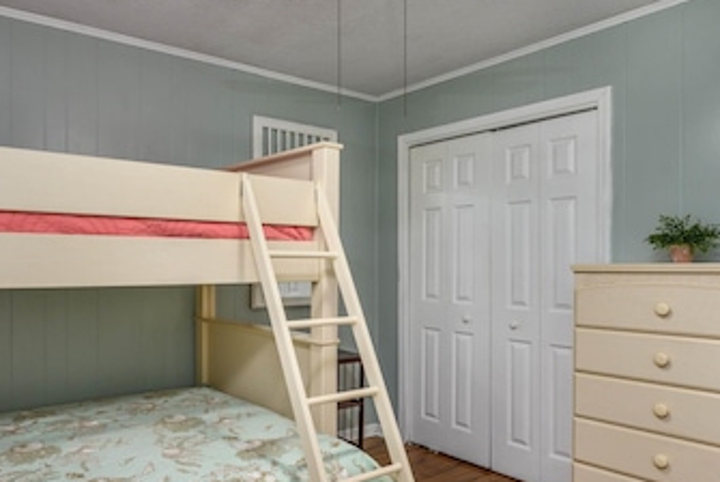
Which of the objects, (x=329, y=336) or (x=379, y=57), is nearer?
(x=329, y=336)

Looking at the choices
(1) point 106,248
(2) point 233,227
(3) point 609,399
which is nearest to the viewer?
(1) point 106,248

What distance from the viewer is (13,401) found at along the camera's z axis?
243 centimetres

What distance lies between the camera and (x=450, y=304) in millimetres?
3680

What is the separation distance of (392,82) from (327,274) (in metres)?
1.99

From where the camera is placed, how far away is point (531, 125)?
131 inches

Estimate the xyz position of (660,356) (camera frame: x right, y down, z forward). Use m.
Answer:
(1.12, 0.45, 2.39)

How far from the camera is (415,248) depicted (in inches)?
153

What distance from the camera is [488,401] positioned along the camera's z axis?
3.46 metres

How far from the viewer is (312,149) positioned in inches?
91.1

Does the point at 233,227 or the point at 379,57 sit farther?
the point at 379,57

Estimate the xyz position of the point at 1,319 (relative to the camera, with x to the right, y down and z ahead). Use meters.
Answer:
(-1.65, 0.36, 2.41)

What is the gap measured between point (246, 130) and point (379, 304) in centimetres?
150

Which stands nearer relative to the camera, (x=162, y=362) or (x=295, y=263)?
(x=295, y=263)

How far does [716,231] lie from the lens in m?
2.63

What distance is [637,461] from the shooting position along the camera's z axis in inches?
95.9

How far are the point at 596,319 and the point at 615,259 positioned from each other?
535 millimetres

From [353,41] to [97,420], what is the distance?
225 cm

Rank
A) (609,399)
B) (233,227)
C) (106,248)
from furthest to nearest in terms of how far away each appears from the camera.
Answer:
(609,399) → (233,227) → (106,248)

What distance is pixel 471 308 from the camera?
3567 millimetres

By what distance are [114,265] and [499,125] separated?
95.3 inches

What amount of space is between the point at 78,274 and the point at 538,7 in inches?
92.0

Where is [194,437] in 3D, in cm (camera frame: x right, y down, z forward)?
(-62, 73, 203)
